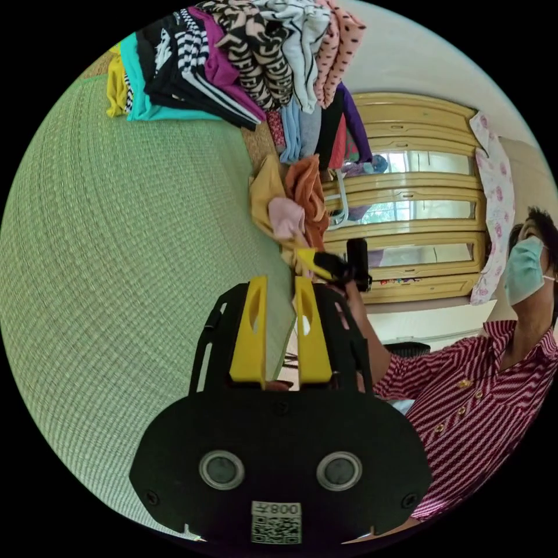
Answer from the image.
pixel (143,348) camera distance: 0.131 m
pixel (386,183) camera distance: 0.861 m
pixel (270,371) range from camera: 0.371 m
Euclidean pixel (333,320)–pixel (386,183): 1.256 m
3D distance between pixel (341,238) and pixel (143,348): 1.326 m
camera range to pixel (333,320): 0.085 m
